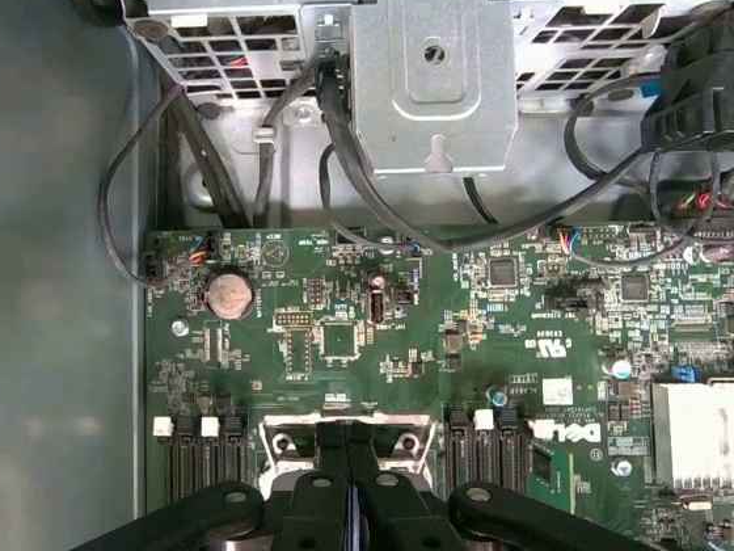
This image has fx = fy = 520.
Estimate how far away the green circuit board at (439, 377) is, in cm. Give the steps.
Physical span ~ 22.5 cm
Edges: (145, 357), (649, 392)
Span in pixels = sqrt((649 - 145)**2 + (392 - 357)**2) = 505 px
Depth = focal length * physical span / span in pixels = 520 * 22.5 / 505 = 23.2 cm
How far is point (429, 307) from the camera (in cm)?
23.3
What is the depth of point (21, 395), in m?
0.15
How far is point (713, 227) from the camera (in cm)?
22.6
